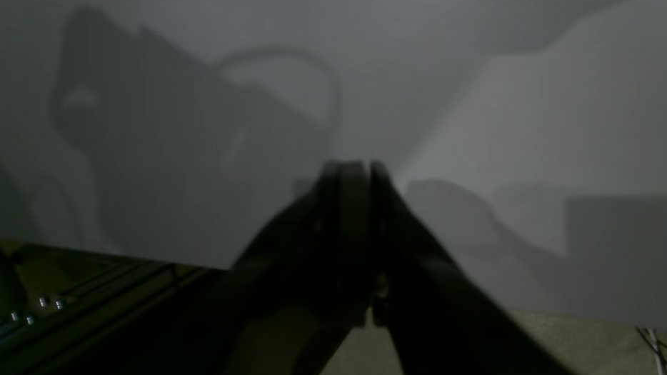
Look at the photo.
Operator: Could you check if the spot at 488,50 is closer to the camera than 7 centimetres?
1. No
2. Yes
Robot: 1.
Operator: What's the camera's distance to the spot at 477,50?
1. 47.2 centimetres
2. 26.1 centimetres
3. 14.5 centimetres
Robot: 3.
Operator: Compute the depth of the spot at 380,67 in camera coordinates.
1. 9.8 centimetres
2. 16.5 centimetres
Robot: 2.
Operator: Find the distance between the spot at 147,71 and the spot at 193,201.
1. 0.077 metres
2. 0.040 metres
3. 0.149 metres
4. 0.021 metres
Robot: 1.
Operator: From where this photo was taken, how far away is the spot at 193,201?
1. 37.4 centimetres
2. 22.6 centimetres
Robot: 2.
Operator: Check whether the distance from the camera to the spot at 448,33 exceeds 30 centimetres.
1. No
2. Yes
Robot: 1.
